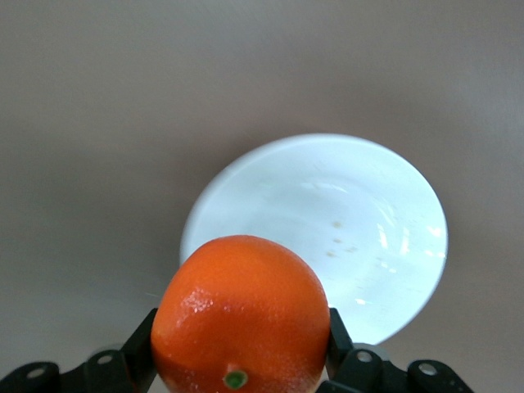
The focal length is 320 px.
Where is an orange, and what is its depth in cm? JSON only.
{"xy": [241, 325], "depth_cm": 10.9}
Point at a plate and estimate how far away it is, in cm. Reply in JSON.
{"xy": [333, 196], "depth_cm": 26.7}
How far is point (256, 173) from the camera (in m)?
0.254
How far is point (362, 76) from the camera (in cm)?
25.1
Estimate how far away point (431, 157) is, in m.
0.279
